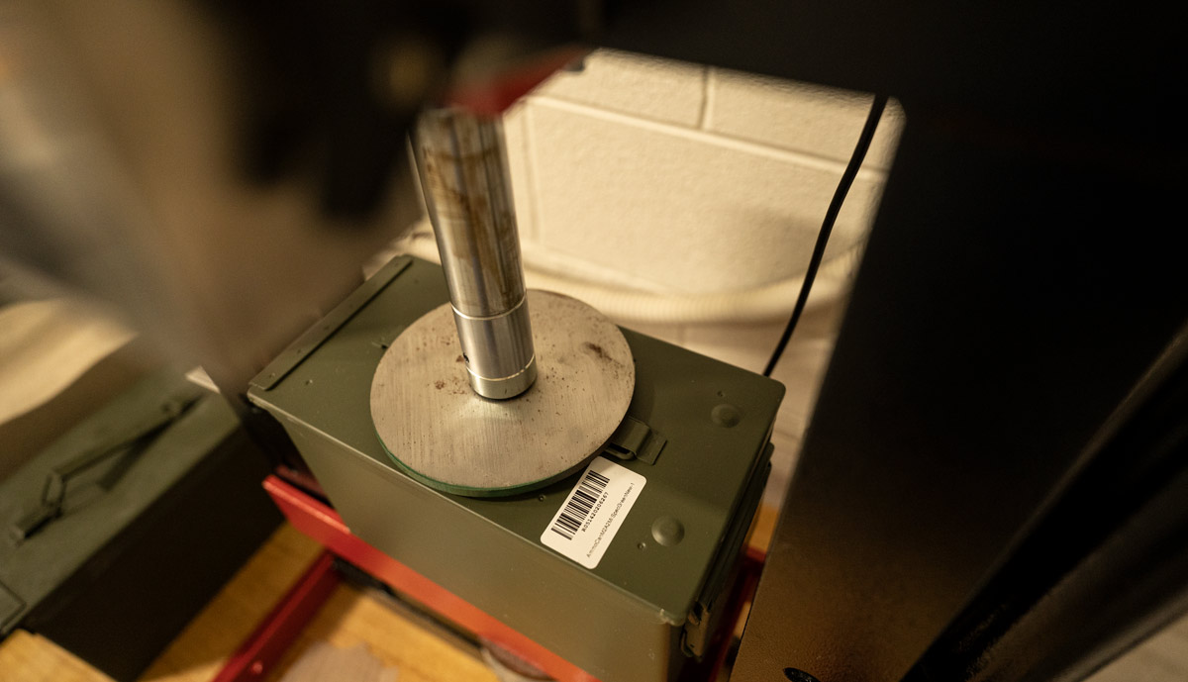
- closest to lens, the metal cylindrical shaft @ (476, 244) or the white label @ (593, 512): the metal cylindrical shaft
- depth excess of the metal disc @ (501, 427) over pixel (682, 29): 0.24 m
- range to pixel (63, 522): 0.63 m
- depth to pixel (536, 3): 0.21 m
- depth reading for pixel (1042, 86): 0.21 m
- true distance the metal disc @ (501, 427) to the white label @ (593, 512): 0.08 m
- estimated 3D distance, pixel (536, 3) to the metal cylindrical shaft @ (476, 244): 0.18 m
